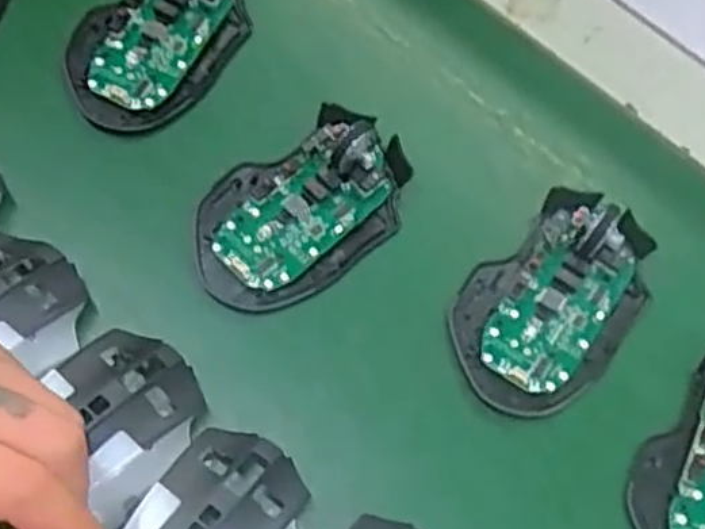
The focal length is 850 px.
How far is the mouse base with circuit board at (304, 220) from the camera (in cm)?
41.2
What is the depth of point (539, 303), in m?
0.396
